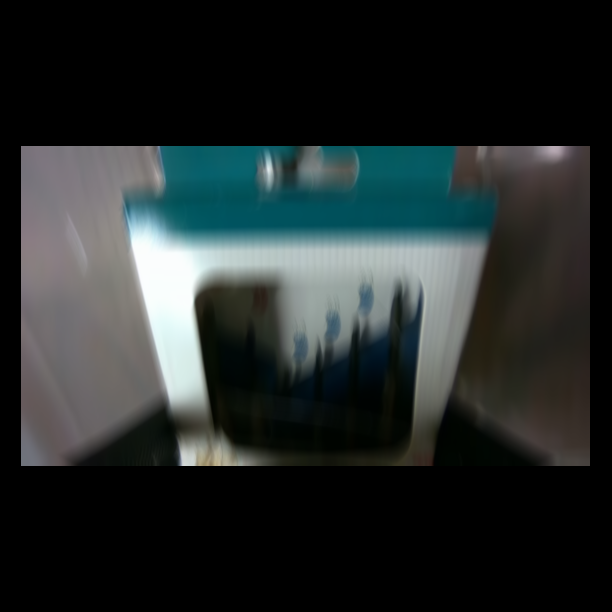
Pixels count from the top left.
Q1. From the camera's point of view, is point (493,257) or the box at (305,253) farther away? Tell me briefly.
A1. Point (493,257), by depth.

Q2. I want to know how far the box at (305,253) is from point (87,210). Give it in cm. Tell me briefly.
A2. roughly 17.6 centimetres

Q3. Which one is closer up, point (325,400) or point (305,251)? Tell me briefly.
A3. Should be point (305,251).

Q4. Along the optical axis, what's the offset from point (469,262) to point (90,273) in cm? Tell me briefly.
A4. 12.1 centimetres behind.

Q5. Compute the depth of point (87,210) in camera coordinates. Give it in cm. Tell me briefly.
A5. Approximately 17.2 centimetres.

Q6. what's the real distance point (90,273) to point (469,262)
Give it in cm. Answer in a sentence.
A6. My estimate is 21.2 centimetres.

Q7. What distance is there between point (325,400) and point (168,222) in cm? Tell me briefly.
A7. Close to 6.2 centimetres.

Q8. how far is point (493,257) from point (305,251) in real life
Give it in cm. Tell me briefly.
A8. 11.8 centimetres or so.

